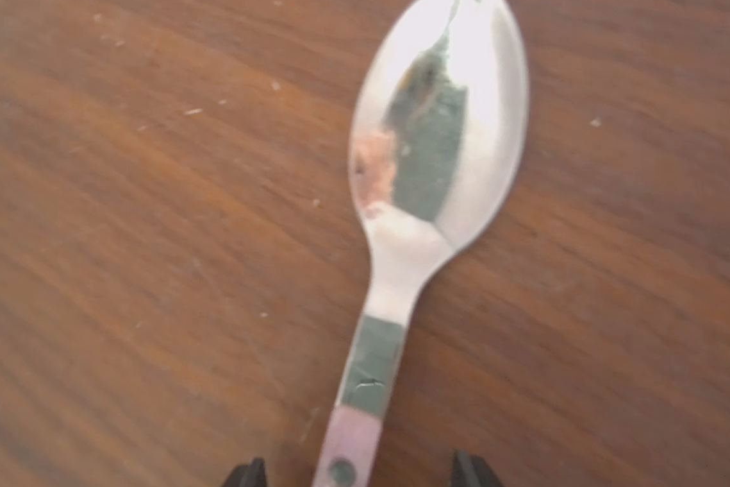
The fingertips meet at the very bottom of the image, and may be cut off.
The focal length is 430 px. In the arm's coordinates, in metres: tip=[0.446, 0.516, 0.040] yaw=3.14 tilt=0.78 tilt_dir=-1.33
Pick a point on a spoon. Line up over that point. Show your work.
Spoon: at (377, 320)
Going straight down, the gripper lands at: (342, 485)
Error right in the image ≈ 0.009 m
Error up in the image ≈ 0.033 m
Image right, in the arm's axes = (cos(yaw), sin(yaw)) = (cos(3.14), sin(3.14)) = (-1.000, 0.002)
Image up, in the arm's axes = (-sin(yaw), cos(yaw)) = (-0.002, -1.000)
Move = error right × image right + error up × image up = 0.009 × (-1.000, 0.002) + 0.033 × (-0.002, -1.000) = (-0.009, -0.033) m
Target = tip + move = (0.446, 0.516) + (-0.009, -0.033) = (0.437, 0.483) m
Distance to move = √((-0.009)² + (-0.033)²) = 0.034 m
Already lined up (within 0.02 m)? 0.034 ≥ 0.02, so no
